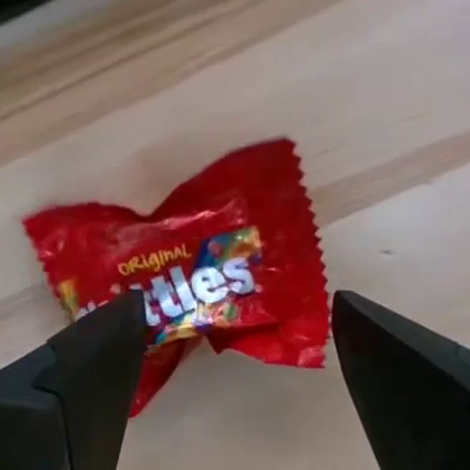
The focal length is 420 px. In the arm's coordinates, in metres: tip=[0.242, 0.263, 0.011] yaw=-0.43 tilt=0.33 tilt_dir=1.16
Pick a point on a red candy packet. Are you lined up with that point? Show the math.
Red candy packet: at (191, 277)
Spot straight below the gripper: (244, 312)
Gap right in the image: about -0.014 m
Gap up in the image: about 0.009 m
Image right, in the arm's axes = (cos(yaw), sin(yaw)) = (cos(-0.43), sin(-0.43)) = (0.909, -0.417)
Image up, in the arm's axes = (-sin(yaw), cos(yaw)) = (0.417, 0.909)
Move = gap right * image right + gap up * image up = -0.014 * (0.909, -0.417) + 0.009 * (0.417, 0.909) = (-0.009, 0.014) m
Goal = tip + move = (0.242, 0.263) + (-0.009, 0.014) = (0.233, 0.277) m
Distance to move = sqrt((-0.009)^2 + 0.014^2) = 0.017 m
Lined up (within 0.02 m)? 0.017 < 0.02, so yes
